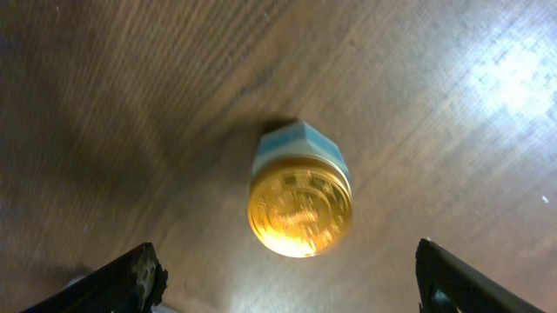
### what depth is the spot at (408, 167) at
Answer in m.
0.15 meters.

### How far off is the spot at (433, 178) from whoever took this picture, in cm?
15 centimeters.

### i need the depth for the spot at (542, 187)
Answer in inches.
6 inches.

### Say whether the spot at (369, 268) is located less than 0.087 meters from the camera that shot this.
No.

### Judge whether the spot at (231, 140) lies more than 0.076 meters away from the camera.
Yes.

